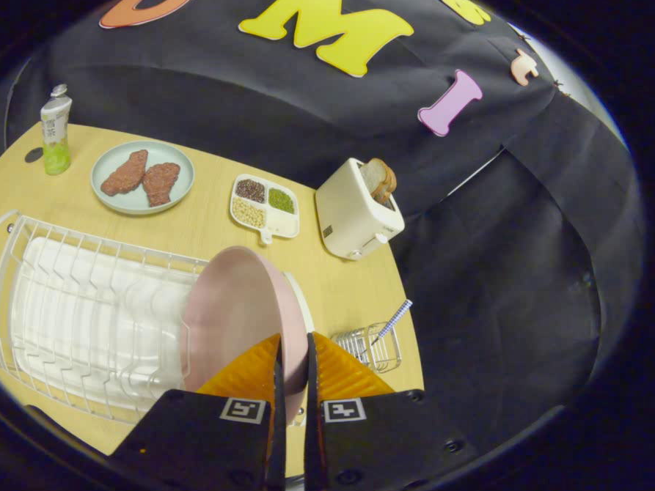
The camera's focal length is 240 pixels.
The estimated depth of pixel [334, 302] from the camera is 0.482 meters.
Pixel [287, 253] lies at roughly 0.486 meters from the camera.
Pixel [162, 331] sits 0.243 meters from the camera.
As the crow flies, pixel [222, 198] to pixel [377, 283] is 0.451 meters.
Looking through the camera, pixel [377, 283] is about 0.616 meters away.
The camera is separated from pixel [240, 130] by 0.522 meters.
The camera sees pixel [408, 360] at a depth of 0.516 meters.
